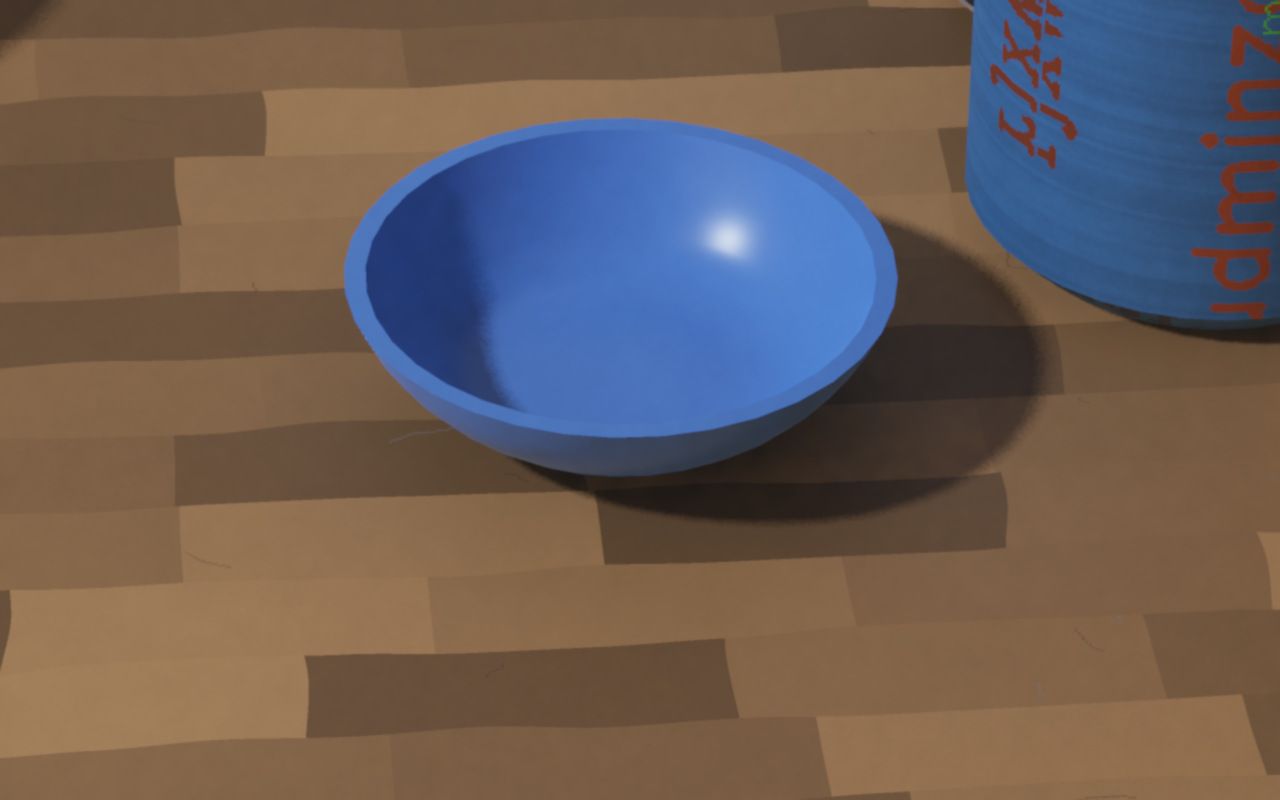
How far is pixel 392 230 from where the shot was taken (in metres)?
0.853

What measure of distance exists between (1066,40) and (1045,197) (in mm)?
28

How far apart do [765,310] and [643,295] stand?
0.061 feet

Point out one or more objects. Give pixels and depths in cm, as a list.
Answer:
- bowl (620,292): 86.7 cm

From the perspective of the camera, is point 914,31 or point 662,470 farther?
point 914,31

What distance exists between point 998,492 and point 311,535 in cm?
9.6

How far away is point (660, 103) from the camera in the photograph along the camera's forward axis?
0.914m

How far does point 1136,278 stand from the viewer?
858 millimetres

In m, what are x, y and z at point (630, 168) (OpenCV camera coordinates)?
(-0.001, -0.034, 0.872)

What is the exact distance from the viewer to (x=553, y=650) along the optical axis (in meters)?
0.807

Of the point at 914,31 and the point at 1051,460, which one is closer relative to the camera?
the point at 1051,460

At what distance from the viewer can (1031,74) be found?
85.2 centimetres

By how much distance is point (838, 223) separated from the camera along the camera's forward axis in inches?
33.71

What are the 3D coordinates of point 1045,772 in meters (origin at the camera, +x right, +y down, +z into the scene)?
(0.053, 0.049, 0.787)

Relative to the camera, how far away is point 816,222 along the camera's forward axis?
86.0 cm

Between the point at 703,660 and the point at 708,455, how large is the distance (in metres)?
0.031

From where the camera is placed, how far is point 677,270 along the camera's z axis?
86.9cm
